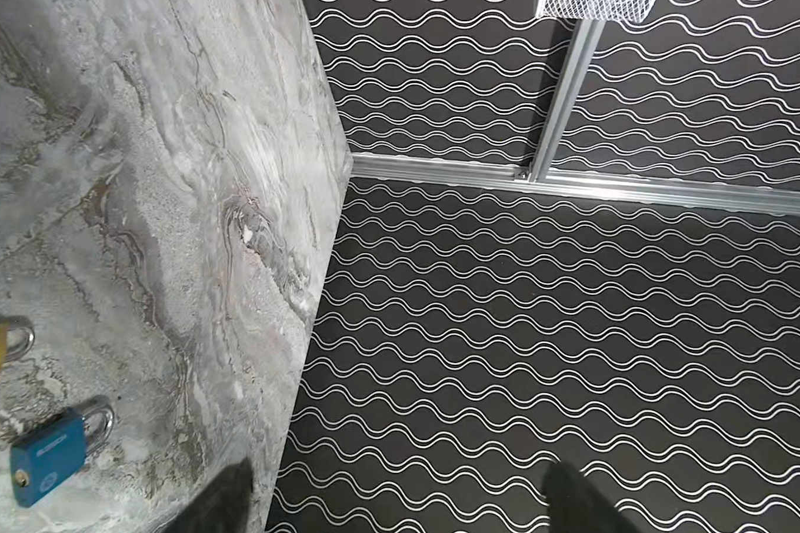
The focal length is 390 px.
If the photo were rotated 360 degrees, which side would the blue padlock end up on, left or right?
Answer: Left.
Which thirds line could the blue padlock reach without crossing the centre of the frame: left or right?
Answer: Left.
